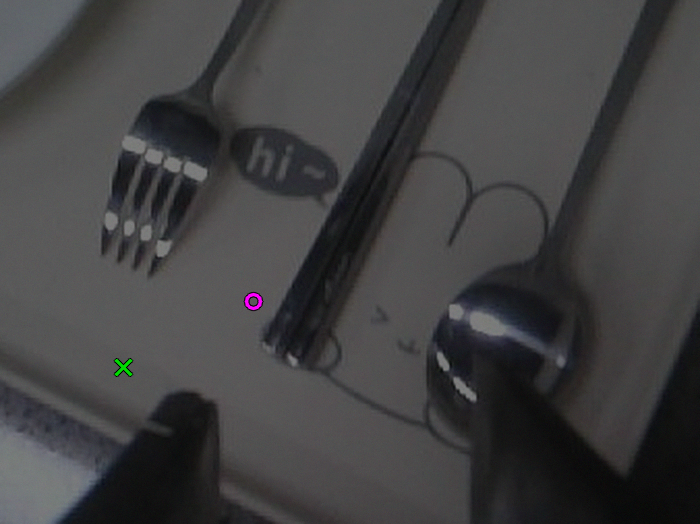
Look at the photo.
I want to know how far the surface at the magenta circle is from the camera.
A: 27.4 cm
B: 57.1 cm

A

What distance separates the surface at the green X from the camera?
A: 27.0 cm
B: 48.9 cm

A

